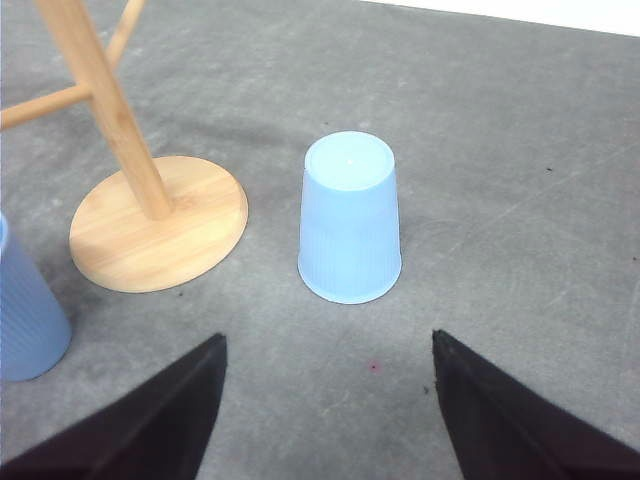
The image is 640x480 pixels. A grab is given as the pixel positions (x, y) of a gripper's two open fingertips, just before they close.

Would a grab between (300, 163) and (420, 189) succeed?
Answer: Yes

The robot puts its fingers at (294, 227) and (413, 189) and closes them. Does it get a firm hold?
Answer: Yes

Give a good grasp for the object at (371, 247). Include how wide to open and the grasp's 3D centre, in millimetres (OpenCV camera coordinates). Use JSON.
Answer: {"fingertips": [[285, 203], [411, 202]], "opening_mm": 84, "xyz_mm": [13, -24, 301]}

